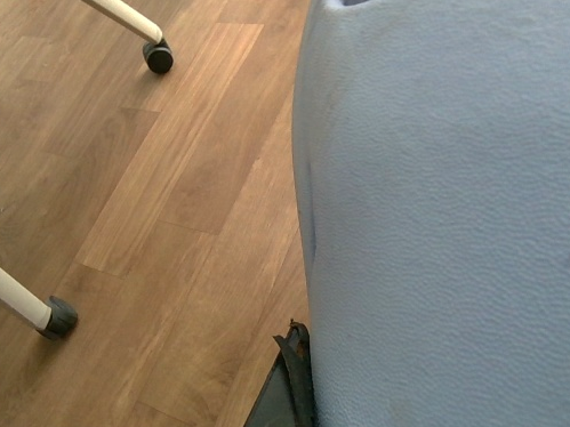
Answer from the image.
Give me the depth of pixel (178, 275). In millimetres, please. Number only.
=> 635
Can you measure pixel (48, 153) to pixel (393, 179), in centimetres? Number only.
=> 91.3
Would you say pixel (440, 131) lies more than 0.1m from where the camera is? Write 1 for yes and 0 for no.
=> 0
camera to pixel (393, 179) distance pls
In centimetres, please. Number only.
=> 6.6
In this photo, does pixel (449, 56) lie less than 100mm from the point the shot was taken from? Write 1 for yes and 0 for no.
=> 1
